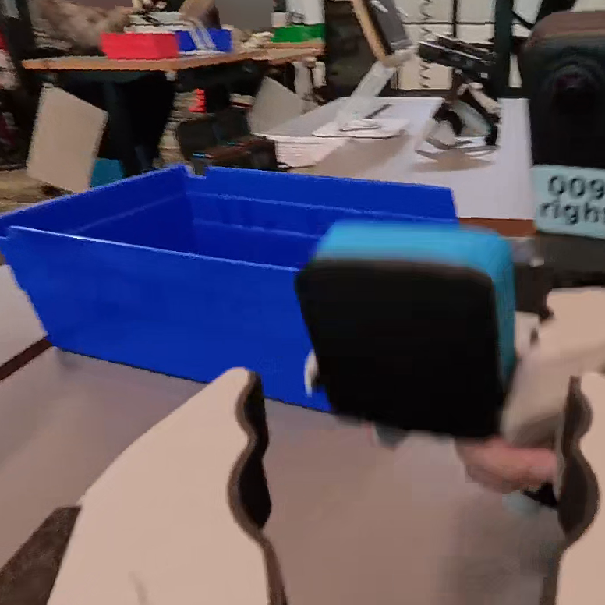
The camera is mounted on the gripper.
Relative to the camera, the blue bin located at column 174, row 295 sits at a depth of 43.6cm.
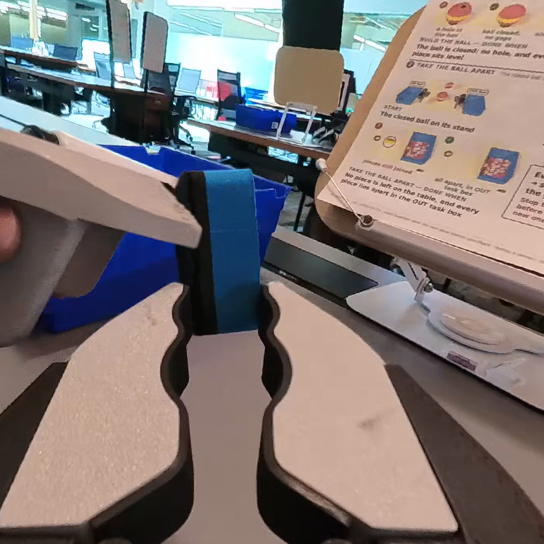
Relative to the camera, the block located at column 226, row 251 sits at a depth of 12.9cm.
